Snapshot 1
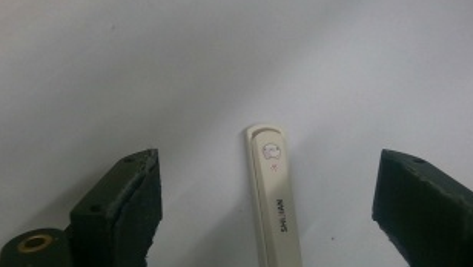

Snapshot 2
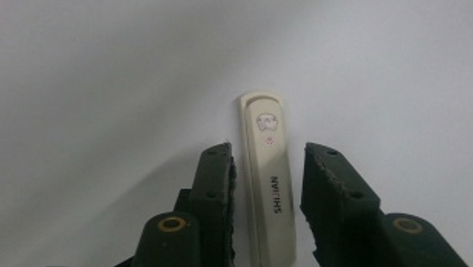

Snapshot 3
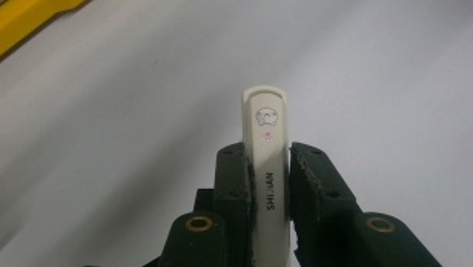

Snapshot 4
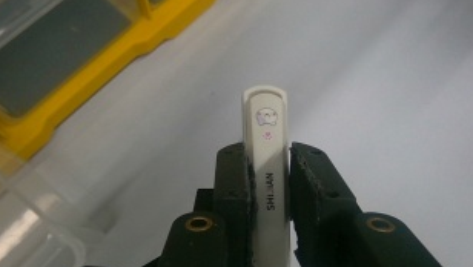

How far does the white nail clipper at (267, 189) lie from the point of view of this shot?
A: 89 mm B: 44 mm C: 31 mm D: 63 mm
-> A: 89 mm
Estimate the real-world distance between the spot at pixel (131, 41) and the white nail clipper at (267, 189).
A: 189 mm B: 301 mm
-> A: 189 mm
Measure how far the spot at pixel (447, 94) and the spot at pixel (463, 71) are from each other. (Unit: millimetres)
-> 28 mm
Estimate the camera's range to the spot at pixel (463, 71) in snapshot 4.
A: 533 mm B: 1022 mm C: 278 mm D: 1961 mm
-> C: 278 mm
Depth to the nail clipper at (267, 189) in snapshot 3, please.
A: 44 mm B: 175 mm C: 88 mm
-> C: 88 mm
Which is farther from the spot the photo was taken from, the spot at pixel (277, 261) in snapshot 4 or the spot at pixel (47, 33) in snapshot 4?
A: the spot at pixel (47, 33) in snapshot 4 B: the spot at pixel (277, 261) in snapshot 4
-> A: the spot at pixel (47, 33) in snapshot 4
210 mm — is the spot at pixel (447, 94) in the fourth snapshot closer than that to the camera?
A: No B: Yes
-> A: No
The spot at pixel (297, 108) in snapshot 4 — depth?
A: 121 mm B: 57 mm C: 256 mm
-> C: 256 mm
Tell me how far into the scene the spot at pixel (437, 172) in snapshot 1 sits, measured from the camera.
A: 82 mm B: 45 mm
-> A: 82 mm
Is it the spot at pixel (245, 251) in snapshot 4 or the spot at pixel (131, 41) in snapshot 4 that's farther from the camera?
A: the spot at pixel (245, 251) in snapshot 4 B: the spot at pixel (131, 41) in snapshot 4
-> B: the spot at pixel (131, 41) in snapshot 4
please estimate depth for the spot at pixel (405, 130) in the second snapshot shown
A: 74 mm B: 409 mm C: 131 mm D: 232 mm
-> C: 131 mm
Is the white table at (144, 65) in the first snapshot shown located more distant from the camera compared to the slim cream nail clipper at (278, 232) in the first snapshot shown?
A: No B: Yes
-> B: Yes
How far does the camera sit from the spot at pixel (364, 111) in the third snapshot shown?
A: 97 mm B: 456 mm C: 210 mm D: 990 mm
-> C: 210 mm
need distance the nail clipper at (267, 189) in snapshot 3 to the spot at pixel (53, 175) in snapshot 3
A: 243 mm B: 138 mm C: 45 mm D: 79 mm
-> B: 138 mm
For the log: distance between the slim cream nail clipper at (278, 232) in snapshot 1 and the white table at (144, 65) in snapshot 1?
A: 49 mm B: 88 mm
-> B: 88 mm
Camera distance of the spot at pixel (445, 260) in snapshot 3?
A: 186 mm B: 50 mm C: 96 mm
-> A: 186 mm
